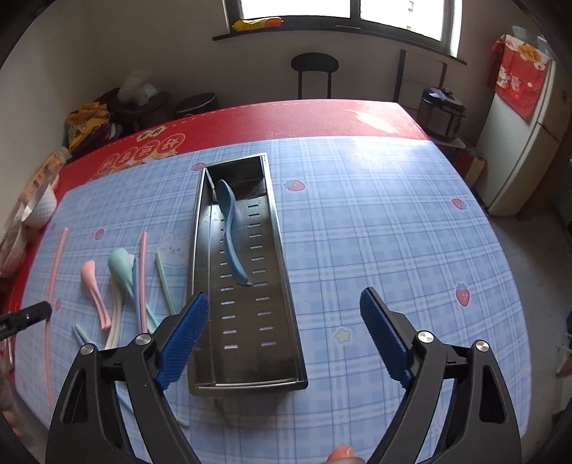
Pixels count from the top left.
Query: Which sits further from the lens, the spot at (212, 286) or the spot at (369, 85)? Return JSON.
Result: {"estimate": "spot at (369, 85)"}
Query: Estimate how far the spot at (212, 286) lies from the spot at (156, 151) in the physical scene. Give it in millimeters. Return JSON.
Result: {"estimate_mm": 374}
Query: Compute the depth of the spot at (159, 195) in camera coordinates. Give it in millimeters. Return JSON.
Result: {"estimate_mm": 327}
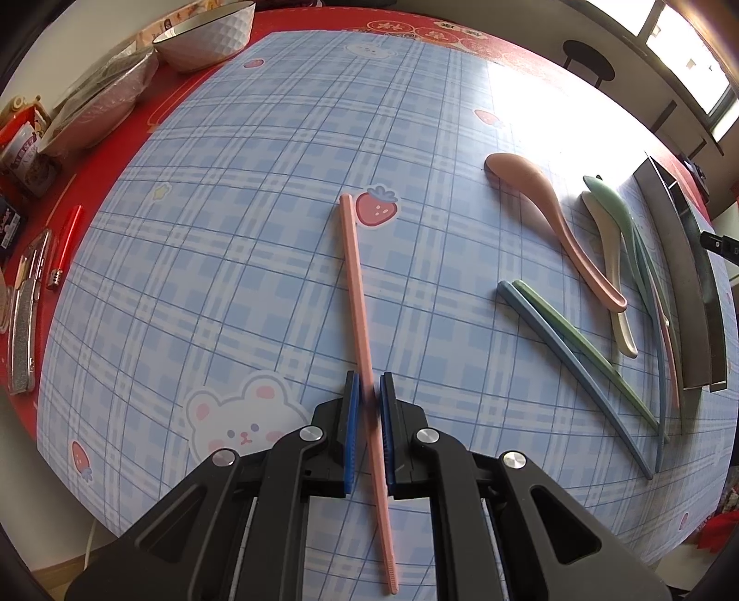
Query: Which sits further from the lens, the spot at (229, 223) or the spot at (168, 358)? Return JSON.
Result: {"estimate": "spot at (229, 223)"}
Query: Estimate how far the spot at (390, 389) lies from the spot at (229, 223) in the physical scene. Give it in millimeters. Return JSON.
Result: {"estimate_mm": 130}
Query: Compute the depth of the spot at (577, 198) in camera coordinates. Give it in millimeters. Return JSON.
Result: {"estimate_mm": 176}
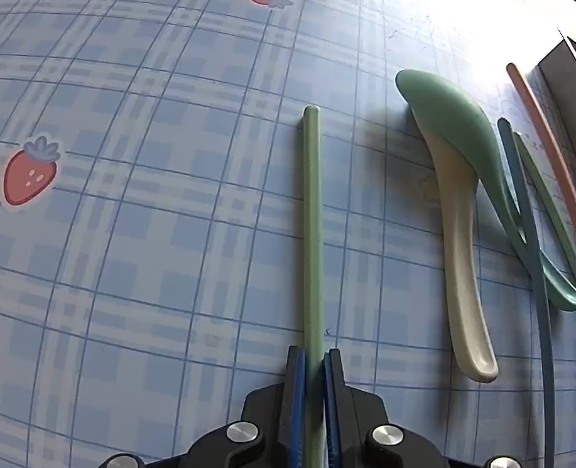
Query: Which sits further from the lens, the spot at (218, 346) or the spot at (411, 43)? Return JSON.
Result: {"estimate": "spot at (411, 43)"}
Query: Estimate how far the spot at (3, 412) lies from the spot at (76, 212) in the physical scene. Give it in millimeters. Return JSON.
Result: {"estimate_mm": 76}
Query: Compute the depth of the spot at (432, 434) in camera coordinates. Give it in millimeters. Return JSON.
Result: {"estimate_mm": 127}
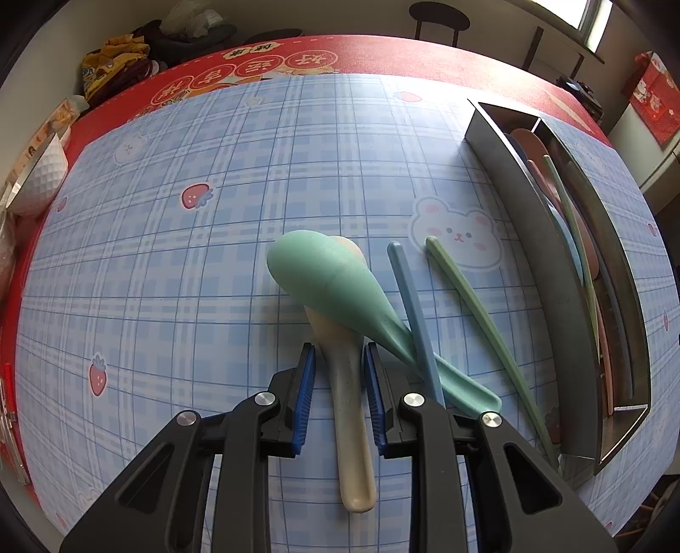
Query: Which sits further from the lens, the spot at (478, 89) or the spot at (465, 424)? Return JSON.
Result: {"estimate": "spot at (478, 89)"}
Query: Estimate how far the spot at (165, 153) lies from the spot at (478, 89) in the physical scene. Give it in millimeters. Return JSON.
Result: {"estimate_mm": 375}
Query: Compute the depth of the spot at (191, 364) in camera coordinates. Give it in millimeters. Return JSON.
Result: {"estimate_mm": 127}
